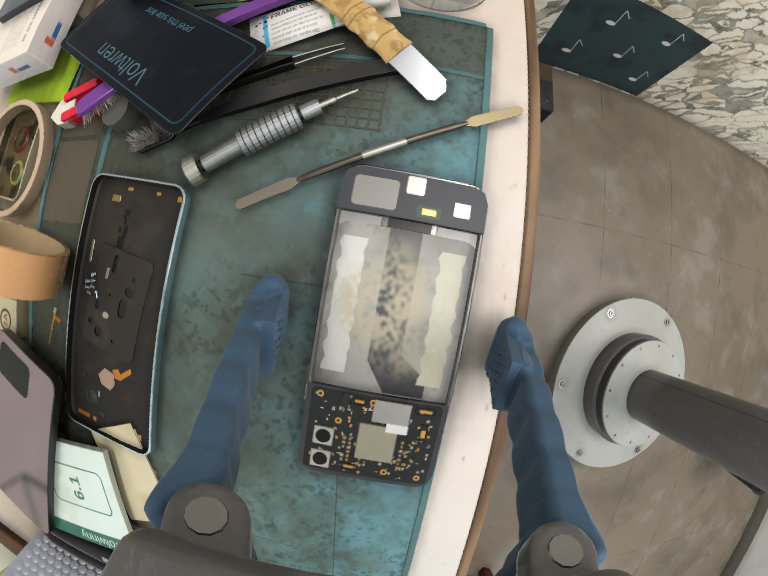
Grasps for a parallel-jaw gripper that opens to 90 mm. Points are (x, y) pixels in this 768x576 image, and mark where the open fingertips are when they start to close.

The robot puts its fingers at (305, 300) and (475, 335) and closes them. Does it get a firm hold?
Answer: Yes

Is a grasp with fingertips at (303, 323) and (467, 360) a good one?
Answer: Yes

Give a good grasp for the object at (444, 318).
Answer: [[300, 320], [473, 349]]

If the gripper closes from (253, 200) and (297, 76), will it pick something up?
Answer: Yes

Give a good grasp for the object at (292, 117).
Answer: [[262, 107], [283, 163]]

